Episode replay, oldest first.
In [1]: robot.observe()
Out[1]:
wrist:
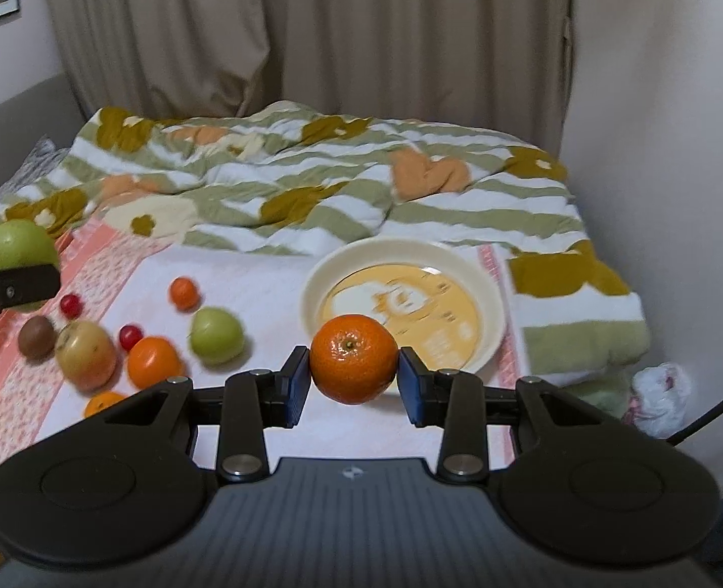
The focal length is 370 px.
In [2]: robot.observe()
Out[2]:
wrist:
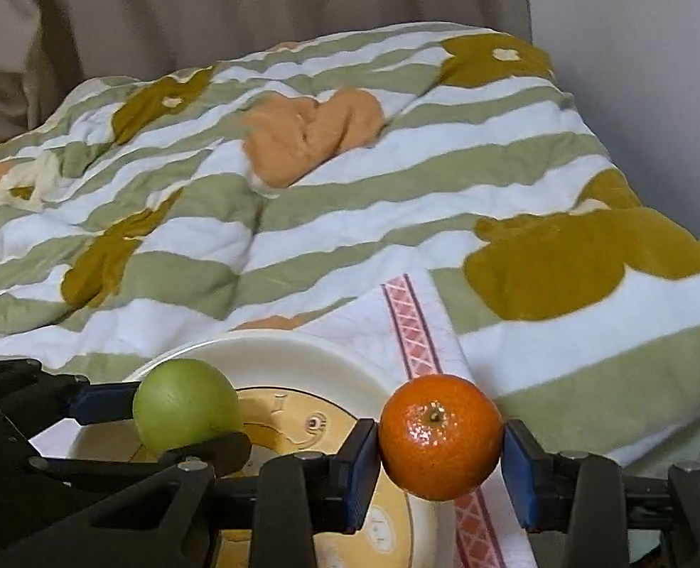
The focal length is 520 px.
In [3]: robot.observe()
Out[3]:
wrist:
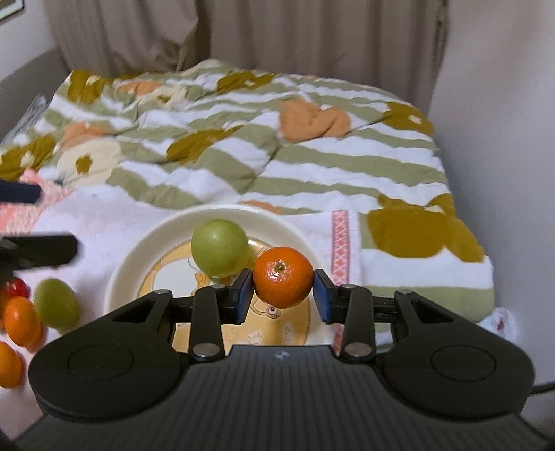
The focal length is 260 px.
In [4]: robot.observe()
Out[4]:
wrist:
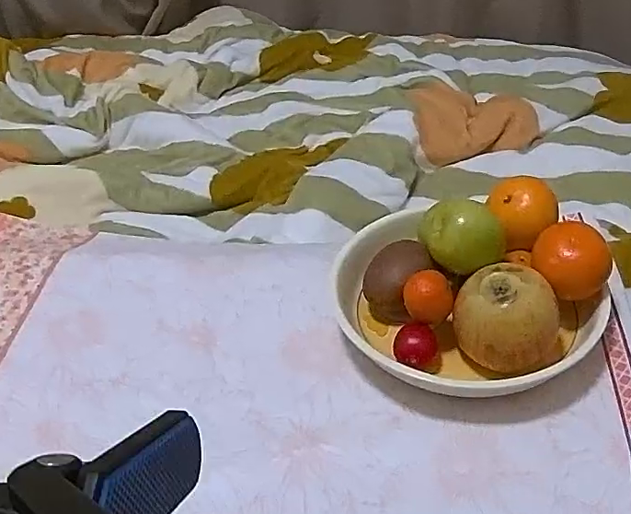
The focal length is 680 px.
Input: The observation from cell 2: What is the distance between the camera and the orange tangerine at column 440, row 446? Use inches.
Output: About 4.9 inches.
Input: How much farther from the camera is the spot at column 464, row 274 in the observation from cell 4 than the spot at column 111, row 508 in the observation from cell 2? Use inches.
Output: 15.6 inches.
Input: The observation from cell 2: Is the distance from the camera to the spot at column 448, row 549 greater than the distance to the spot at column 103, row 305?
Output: No.
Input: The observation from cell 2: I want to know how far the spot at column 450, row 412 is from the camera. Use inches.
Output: About 5.0 inches.
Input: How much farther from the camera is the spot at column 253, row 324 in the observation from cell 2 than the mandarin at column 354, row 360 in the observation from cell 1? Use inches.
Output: 16.0 inches.
